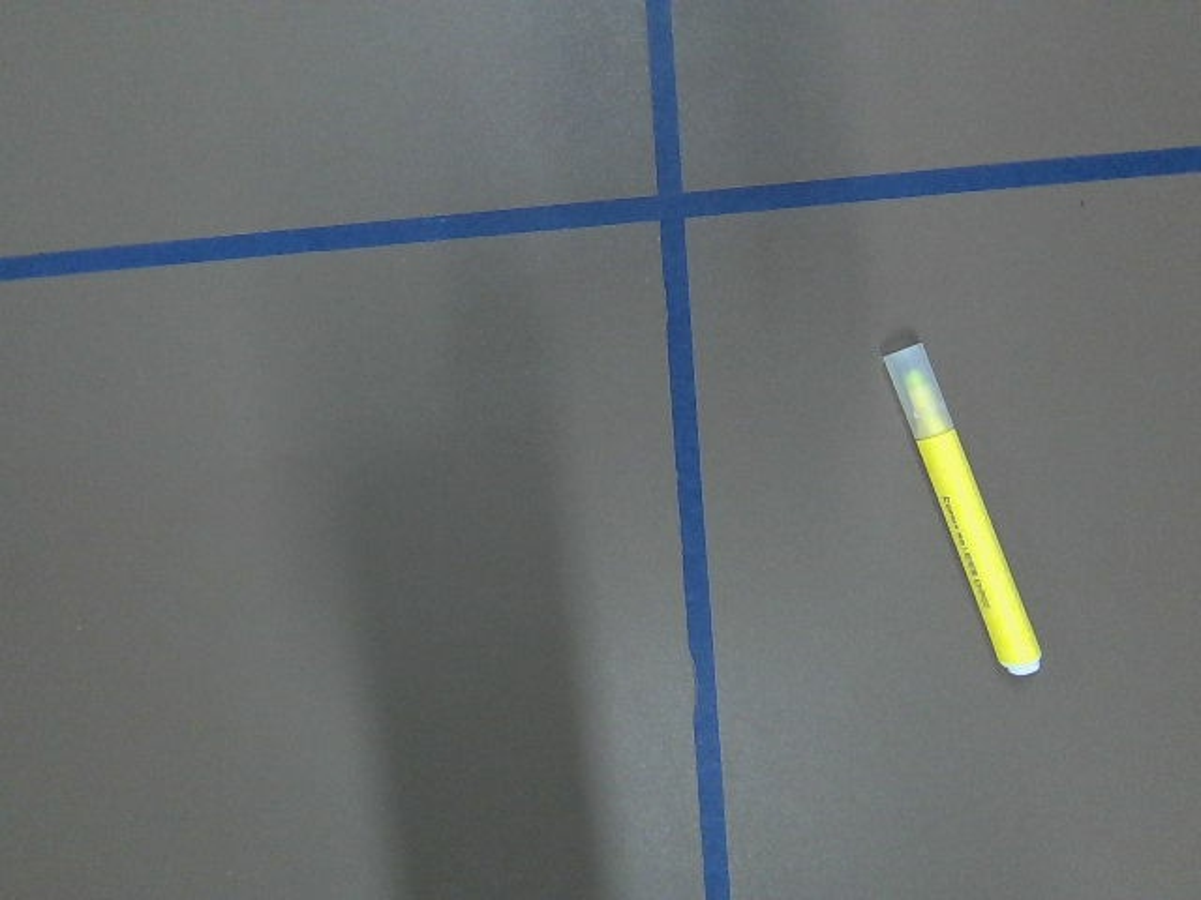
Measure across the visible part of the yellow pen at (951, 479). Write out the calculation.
Real size ≈ 13.4 cm
Endpoints: (902, 350), (1027, 674)
Size in the image = √((1027 - 902)² + (674 - 350)²) = 347 px
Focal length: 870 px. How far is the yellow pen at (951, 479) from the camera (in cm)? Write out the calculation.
Depth = focal length × real size / size in the image = 870 × 13.4 / 347 = 33.6 cm
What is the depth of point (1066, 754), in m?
0.34
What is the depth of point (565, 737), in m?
0.36
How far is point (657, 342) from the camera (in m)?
0.35
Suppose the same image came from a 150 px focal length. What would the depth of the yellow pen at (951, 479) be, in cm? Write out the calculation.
Depth = focal length × real size / size in the image = 150 × 13.4 / 347 = 5.8 cm
